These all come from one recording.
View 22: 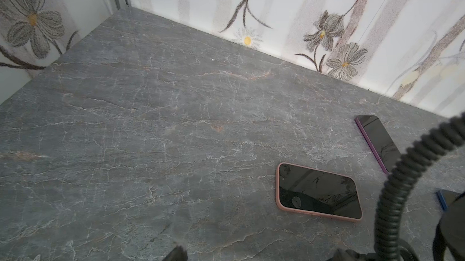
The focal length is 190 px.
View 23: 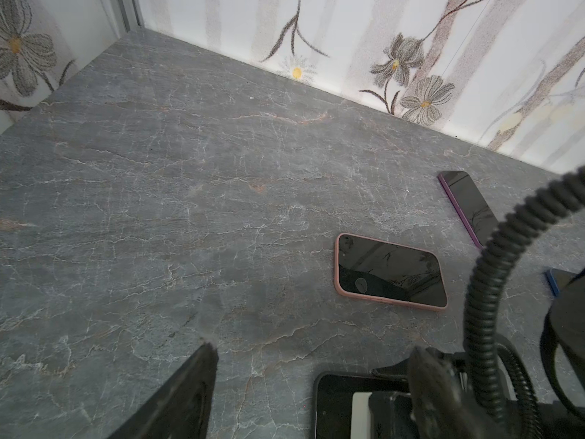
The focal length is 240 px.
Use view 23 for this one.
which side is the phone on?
right

